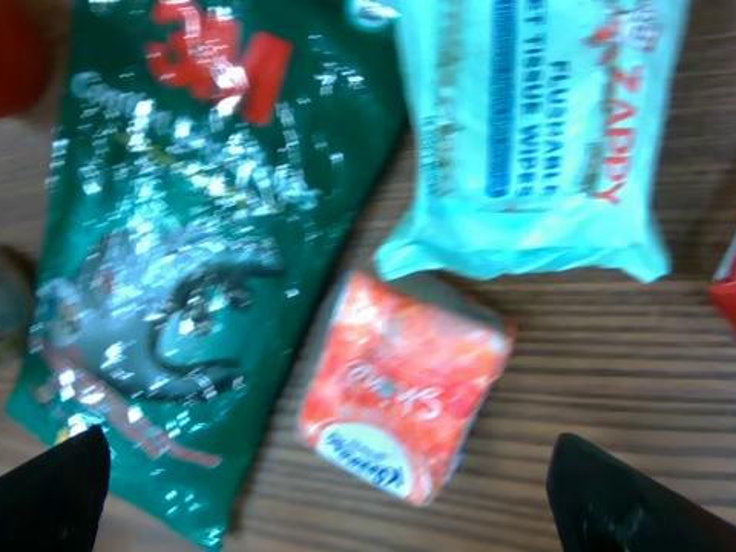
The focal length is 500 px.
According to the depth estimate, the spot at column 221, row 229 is 18.7 centimetres from the camera.
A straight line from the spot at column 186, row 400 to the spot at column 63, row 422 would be 8.3 centimetres long.
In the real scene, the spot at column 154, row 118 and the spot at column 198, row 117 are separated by 2.1 centimetres, point to point.
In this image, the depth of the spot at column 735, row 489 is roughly 16.4 centimetres.
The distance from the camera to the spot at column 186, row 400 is 20.7 centimetres.
